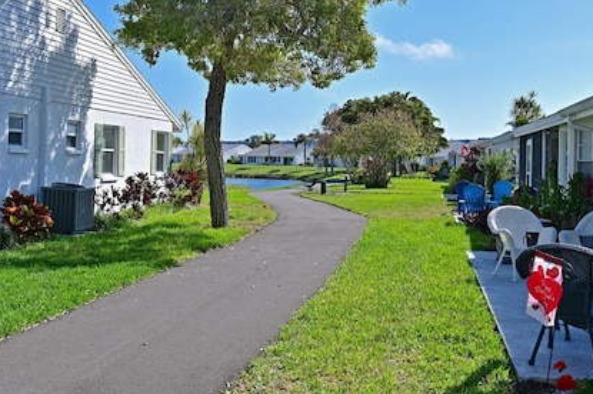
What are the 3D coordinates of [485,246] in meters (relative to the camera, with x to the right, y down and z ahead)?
(3.74, 0.96, 11.89)

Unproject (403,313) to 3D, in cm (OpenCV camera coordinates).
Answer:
(122, 132, 684)

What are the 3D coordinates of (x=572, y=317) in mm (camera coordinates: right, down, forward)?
(2270, 986, 4997)

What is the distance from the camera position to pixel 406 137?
3817 centimetres

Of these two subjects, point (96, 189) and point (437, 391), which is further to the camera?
point (96, 189)

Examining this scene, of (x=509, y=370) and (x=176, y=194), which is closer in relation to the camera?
(x=509, y=370)

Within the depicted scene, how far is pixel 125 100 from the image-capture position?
17.0 meters

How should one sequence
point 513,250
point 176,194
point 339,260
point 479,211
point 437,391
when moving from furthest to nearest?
1. point 176,194
2. point 479,211
3. point 339,260
4. point 513,250
5. point 437,391

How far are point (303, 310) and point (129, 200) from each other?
1033 cm

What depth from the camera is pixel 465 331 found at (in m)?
6.07

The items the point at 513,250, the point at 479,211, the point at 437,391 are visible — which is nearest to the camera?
the point at 437,391

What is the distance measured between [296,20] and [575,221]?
22.3 ft

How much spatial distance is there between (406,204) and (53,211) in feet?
44.8

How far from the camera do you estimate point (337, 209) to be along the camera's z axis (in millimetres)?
21301

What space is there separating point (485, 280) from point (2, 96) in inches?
391

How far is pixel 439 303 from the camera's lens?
287 inches

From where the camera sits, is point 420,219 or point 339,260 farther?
point 420,219

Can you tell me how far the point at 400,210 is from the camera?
66.8 feet

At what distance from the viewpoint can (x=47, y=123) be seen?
43.6 ft

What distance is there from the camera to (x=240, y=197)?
2575cm

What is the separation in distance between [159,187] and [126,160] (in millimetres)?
1511

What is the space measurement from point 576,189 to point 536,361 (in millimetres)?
7088

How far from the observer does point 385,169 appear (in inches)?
1472
